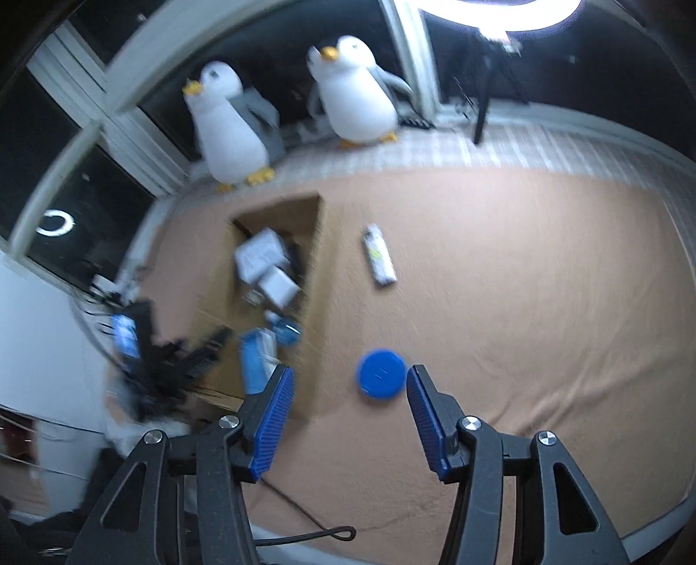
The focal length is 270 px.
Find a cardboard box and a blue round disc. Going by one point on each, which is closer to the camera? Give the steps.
Cardboard box: at (300, 216), depth ~ 35.2 cm
Blue round disc: at (380, 369), depth ~ 25.9 cm
Compare the depths: 25.9 < 35.2
Closer to the camera: blue round disc
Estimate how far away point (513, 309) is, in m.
0.248
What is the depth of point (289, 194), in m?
0.432
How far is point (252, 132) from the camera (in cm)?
41.1
